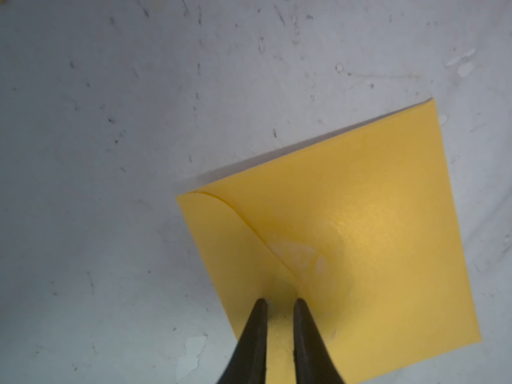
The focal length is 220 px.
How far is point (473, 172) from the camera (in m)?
0.09
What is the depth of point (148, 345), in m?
0.12
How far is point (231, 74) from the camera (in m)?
0.09
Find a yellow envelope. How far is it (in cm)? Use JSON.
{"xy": [333, 226], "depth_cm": 9.5}
